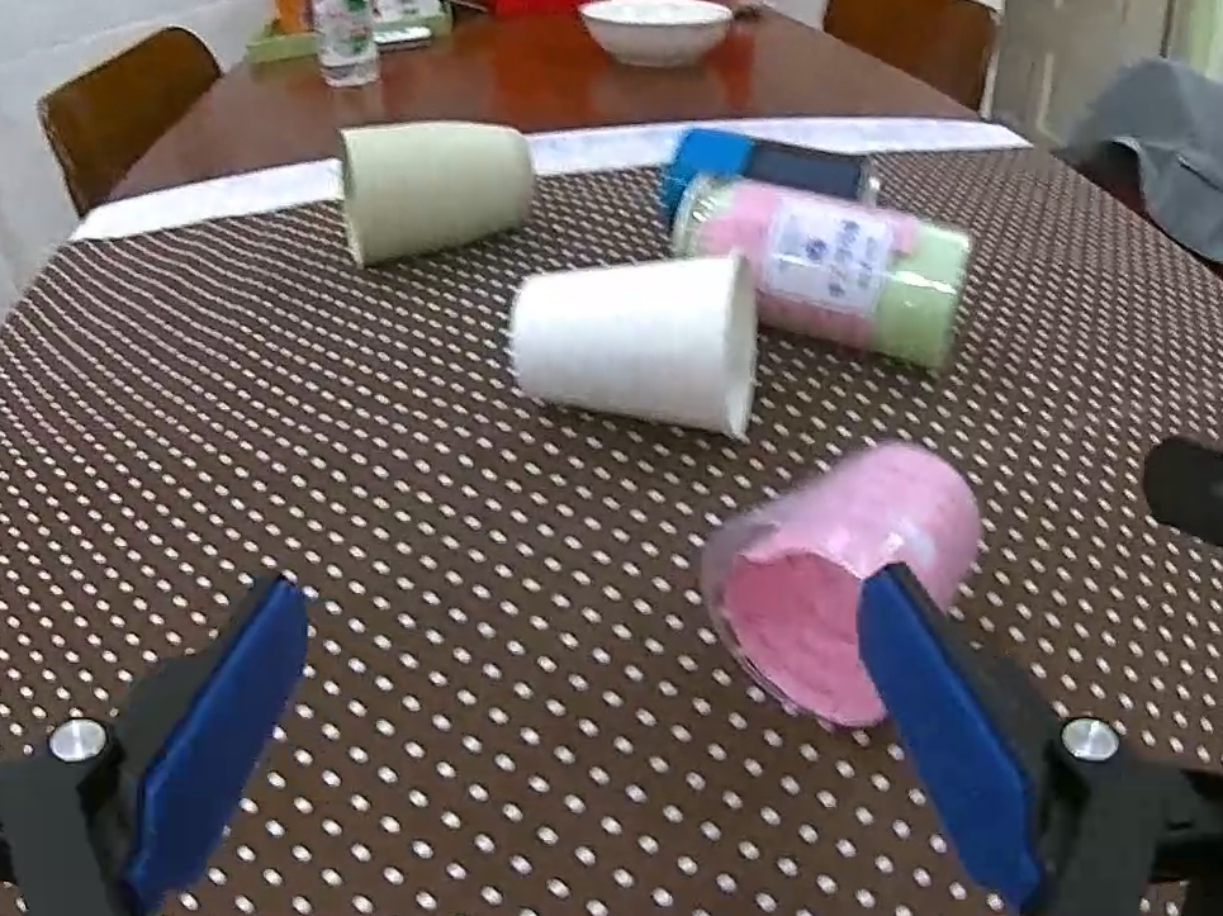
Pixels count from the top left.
Seen from the camera, does the pink tub @ (839,574) appear closer or farther than the white paper cup @ (636,346)?
closer
Would the robot find the pale green cup @ (436,188) narrow enough for its fingers, which open to 50 millimetres?
No
Which side of the image would the brown dotted cloth @ (446,536) move toward on its way to the pink-and-green labelled jar, the left or the right?
right
Against the white bowl @ (655,29), is the brown dotted cloth @ (446,536) farther from or nearer to the camera? Reply farther or closer.
closer
